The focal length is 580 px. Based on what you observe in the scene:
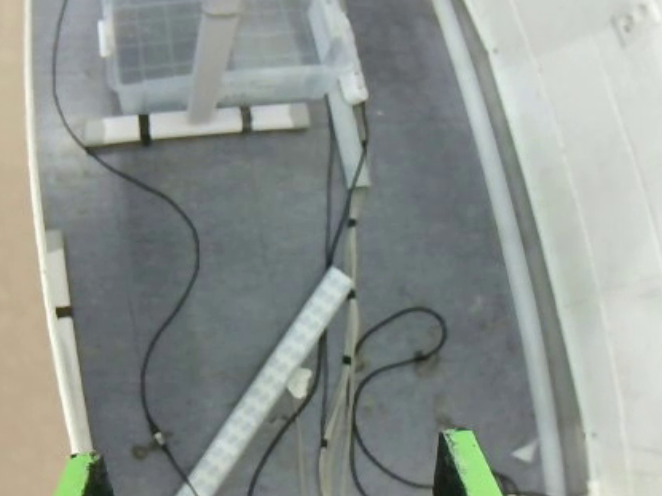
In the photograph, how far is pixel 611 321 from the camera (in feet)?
3.83

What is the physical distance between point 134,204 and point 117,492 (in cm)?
60.3

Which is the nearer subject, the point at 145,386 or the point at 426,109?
the point at 145,386

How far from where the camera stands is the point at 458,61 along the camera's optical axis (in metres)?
1.52

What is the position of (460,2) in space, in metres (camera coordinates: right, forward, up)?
(0.368, 1.527, 0.700)

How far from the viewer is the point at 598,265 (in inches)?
46.88

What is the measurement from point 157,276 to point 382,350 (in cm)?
51.1

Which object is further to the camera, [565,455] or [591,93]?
[565,455]

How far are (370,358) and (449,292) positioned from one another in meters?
0.25

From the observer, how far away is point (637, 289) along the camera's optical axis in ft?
3.56

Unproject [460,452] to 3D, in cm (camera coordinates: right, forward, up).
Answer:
(2.9, 11.9, -4.4)

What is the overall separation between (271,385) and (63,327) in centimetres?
44.7

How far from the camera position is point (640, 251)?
3.511ft

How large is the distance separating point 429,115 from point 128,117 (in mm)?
739

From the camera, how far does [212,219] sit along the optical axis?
1.23 meters

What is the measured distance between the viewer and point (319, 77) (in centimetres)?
124.6

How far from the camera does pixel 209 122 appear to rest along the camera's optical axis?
1.25 meters

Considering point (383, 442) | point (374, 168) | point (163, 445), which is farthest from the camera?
point (374, 168)

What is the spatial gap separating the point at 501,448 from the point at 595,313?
1.270ft

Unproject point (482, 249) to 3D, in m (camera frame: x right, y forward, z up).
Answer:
(0.372, 1.398, 0.000)

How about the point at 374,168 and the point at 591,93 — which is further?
the point at 374,168

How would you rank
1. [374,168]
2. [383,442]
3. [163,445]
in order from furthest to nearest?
[374,168]
[383,442]
[163,445]

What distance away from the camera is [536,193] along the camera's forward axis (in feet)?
4.50
